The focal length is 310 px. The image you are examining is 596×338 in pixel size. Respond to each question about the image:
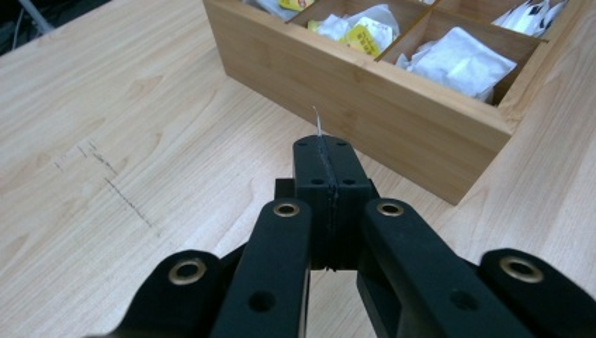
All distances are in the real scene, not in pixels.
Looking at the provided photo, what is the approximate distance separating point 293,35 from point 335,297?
0.537 feet

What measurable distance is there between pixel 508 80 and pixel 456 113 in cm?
6.4

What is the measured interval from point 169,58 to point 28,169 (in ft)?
0.52

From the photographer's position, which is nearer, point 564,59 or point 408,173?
point 408,173

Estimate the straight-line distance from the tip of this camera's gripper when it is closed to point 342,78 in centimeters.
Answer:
10.1

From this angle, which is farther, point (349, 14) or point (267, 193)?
point (349, 14)

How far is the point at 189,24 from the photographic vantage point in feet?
1.14

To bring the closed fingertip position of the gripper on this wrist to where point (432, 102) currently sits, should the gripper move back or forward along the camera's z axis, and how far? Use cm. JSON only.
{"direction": "forward", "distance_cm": 5.1}

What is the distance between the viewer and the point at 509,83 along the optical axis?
18.5 cm

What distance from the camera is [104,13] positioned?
374mm

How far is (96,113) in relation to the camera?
27.7 cm

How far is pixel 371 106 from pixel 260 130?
97mm

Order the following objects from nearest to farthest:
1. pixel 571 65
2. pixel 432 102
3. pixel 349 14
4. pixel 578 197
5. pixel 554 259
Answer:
pixel 432 102 → pixel 554 259 → pixel 578 197 → pixel 349 14 → pixel 571 65

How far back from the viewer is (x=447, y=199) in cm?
20.2

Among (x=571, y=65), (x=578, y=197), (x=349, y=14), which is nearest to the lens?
(x=578, y=197)

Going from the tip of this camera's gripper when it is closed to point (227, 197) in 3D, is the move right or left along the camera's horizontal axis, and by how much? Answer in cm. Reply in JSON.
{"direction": "left", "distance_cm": 5.5}

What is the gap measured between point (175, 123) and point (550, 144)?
0.30m

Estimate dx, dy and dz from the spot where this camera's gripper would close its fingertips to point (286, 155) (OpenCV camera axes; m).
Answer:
(-0.014, -0.006, 0.127)

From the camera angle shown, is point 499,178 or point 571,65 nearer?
point 499,178

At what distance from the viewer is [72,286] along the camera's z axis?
0.19 metres

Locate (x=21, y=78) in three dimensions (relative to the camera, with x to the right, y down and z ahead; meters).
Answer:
(-0.286, -0.094, 0.313)

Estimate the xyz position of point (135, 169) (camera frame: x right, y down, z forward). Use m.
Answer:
(-0.127, 0.000, 0.238)

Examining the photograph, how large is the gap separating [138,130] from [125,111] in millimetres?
29

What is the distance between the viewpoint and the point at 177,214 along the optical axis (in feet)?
0.70

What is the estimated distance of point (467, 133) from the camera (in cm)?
15.7

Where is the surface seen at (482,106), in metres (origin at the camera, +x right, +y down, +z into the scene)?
(0.092, -0.031, 0.151)

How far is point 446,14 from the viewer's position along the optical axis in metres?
0.20
